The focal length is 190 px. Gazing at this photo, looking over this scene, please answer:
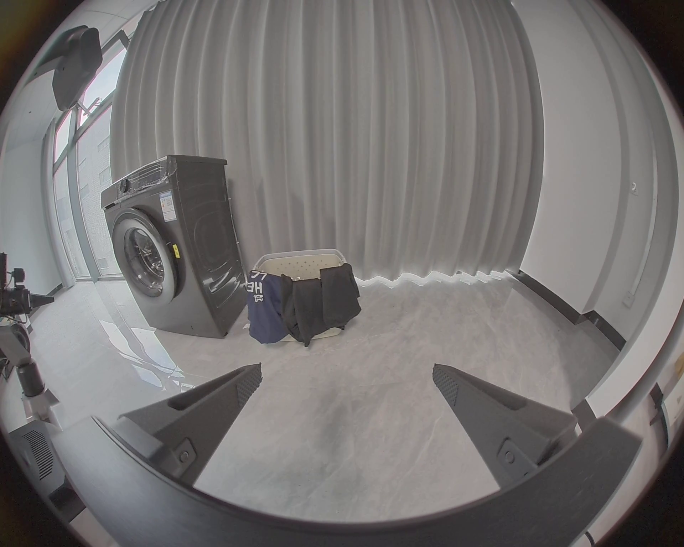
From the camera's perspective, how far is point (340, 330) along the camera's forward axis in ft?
2.80

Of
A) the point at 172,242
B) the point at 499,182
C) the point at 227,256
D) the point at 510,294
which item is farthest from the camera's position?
the point at 510,294

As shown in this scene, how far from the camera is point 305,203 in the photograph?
3.373 feet

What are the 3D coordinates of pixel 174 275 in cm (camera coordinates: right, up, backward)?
(-66.9, -0.8, -58.1)

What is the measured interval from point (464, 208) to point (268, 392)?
4.866ft

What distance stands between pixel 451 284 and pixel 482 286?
28.1cm

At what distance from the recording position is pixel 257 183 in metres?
1.01

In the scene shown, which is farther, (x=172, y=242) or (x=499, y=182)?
(x=499, y=182)

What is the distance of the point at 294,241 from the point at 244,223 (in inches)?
13.55

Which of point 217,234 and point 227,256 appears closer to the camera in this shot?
point 217,234

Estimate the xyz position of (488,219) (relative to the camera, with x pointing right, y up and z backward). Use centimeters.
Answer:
(104.1, 38.2, -108.3)

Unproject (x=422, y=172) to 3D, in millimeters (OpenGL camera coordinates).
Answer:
(495, 621, -1006)

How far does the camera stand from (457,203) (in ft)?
3.55

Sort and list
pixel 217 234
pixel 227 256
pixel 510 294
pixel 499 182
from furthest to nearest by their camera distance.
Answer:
pixel 510 294
pixel 499 182
pixel 227 256
pixel 217 234

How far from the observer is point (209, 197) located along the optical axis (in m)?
0.70

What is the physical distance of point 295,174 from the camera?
0.99m

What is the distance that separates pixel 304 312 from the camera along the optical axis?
678 mm

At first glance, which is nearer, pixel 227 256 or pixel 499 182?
pixel 227 256

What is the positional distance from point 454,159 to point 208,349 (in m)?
1.78

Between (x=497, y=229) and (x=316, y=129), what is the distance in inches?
57.02

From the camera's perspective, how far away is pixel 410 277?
134.7 centimetres

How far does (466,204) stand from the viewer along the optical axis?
105.7 cm

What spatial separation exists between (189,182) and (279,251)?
2.292ft
